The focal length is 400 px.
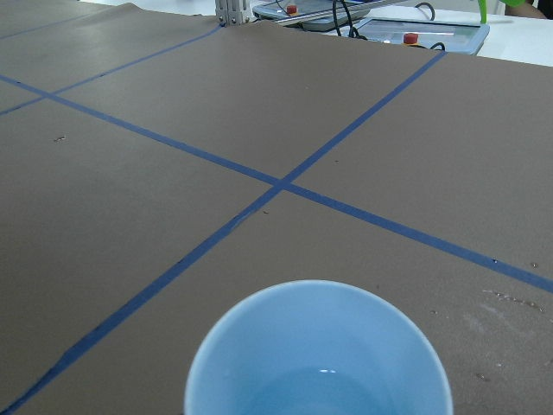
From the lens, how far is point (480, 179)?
335mm

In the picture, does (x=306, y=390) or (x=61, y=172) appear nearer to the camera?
(x=306, y=390)

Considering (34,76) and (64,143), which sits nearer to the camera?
(64,143)

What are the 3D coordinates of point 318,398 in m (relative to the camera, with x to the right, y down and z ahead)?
(0.018, 0.084, 0.174)

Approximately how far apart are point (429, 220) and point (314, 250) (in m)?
0.09

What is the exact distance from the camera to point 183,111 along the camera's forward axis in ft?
1.57

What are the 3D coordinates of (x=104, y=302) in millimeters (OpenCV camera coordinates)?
(-111, 62, 257)

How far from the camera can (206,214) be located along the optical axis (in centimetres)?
32.1

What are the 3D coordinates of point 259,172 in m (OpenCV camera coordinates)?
(-0.016, -0.031, 0.364)

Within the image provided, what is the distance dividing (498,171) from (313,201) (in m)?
0.16

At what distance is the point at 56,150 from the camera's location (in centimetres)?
42.0

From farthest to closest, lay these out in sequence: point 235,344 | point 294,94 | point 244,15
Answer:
1. point 244,15
2. point 294,94
3. point 235,344

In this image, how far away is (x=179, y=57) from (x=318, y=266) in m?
0.50

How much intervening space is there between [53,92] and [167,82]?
0.16m

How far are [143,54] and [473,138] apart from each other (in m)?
0.53

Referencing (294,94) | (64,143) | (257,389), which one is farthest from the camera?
(294,94)

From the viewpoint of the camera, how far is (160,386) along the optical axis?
21.1 centimetres

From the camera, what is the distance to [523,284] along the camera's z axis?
24.8 cm

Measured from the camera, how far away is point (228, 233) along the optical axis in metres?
0.30

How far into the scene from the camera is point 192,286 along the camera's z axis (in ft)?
0.86

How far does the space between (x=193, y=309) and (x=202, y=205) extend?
106 millimetres

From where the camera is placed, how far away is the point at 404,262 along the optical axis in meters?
0.27
